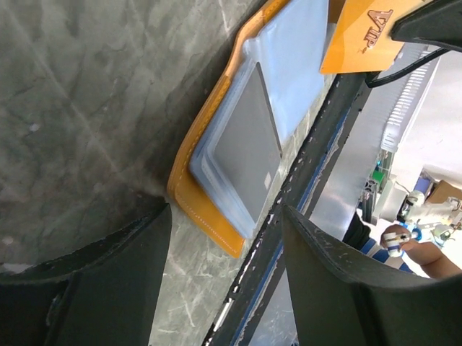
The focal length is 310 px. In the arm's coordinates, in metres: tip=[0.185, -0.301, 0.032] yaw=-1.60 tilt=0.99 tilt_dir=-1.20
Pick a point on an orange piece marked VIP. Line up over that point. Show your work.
Orange piece marked VIP: at (366, 36)
Going straight down, the gripper lands at: (215, 206)
Error right in the picture ≈ 0.134 m
Error up in the picture ≈ 0.065 m
Picture right, in the arm's axes = (cos(yaw), sin(yaw)) = (cos(-1.60), sin(-1.60)) = (-0.029, -1.000)
Picture up, in the arm's axes = (-sin(yaw), cos(yaw)) = (1.000, -0.029)
Move = error right * picture right + error up * picture up = 0.134 * (-0.029, -1.000) + 0.065 * (1.000, -0.029) = (0.061, -0.136) m
New position = tip + move = (0.185, -0.301) + (0.061, -0.136) = (0.246, -0.437) m
Distance to move = sqrt(0.061^2 + (-0.136)^2) = 0.149 m
Lined up already (within 0.02 m)? 0.149 >= 0.02, so no
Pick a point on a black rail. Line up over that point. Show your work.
Black rail: at (308, 187)
Going straight down, the gripper lands at: (215, 206)
Error right in the picture ≈ 0.178 m
Error up in the picture ≈ -0.095 m, after correcting for the viewing angle (in raw pixels, the point is above the landing spot)
Picture right, in the arm's axes = (cos(yaw), sin(yaw)) = (cos(-1.60), sin(-1.60)) = (-0.029, -1.000)
Picture up, in the arm's axes = (-sin(yaw), cos(yaw)) = (1.000, -0.029)
Move = error right * picture right + error up * picture up = 0.178 * (-0.029, -1.000) + (-0.095) * (1.000, -0.029) = (-0.100, -0.175) m
New position = tip + move = (0.185, -0.301) + (-0.100, -0.175) = (0.085, -0.476) m
Distance to move = sqrt((-0.100)^2 + (-0.175)^2) = 0.202 m
Lined up already (within 0.02 m)? 0.202 >= 0.02, so no
